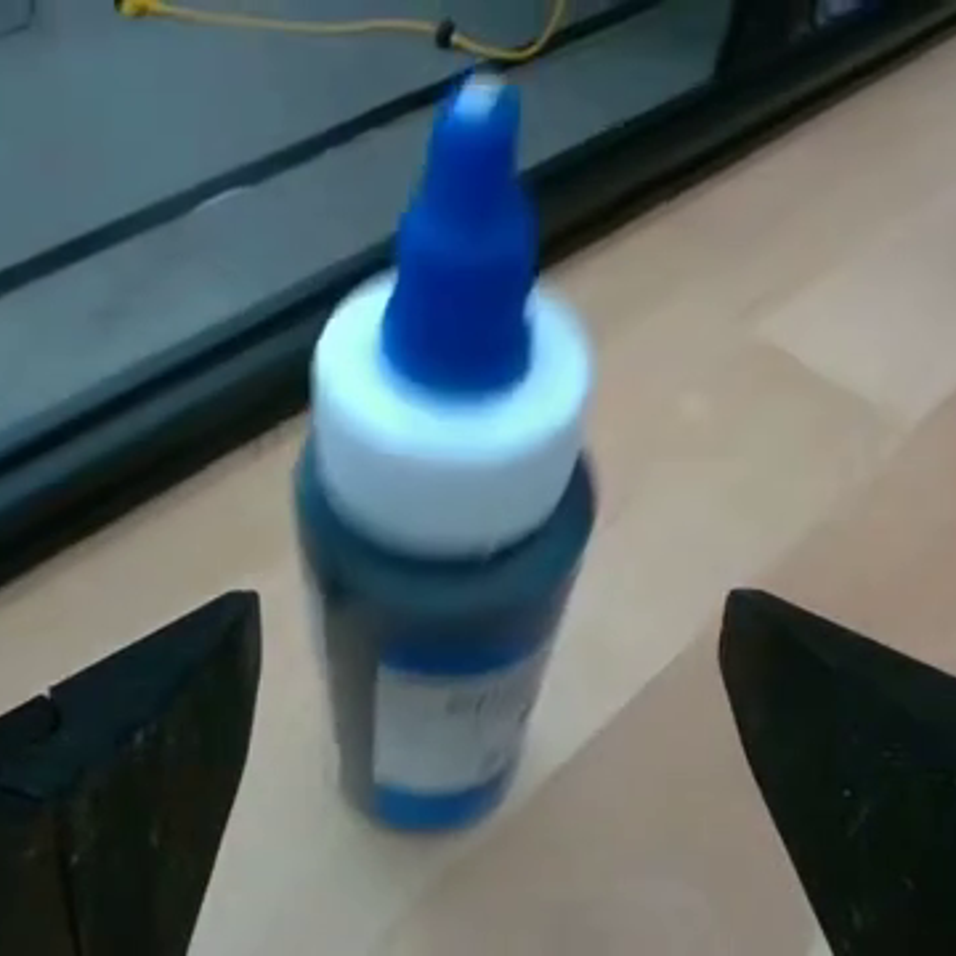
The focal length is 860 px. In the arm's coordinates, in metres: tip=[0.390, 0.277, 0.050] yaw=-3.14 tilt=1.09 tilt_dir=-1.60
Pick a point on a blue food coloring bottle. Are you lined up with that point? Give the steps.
Blue food coloring bottle: at (452, 532)
Spot straight below the gripper: (498, 636)
Offset right in the image ≈ -0.009 m
Offset up in the image ≈ -0.007 m (as if seen from straight overhead; perspective puts the point's pixel above the landing spot)
Image right, in the arm's axes = (cos(yaw), sin(yaw)) = (cos(-3.14), sin(-3.14)) = (-1.000, -0.002)
Image up, in the arm's axes = (-sin(yaw), cos(yaw)) = (0.002, -1.000)
Move = offset right × image right + offset up × image up = -0.009 × (-1.000, -0.002) + (-0.007) × (0.002, -1.000) = (0.009, 0.007) m
New position = tip + move = (0.390, 0.277) + (0.009, 0.007) = (0.399, 0.284) m
Distance to move = √(0.009² + 0.007²) = 0.011 m
Lined up (within 0.02 m)? 0.011 < 0.02, so yes
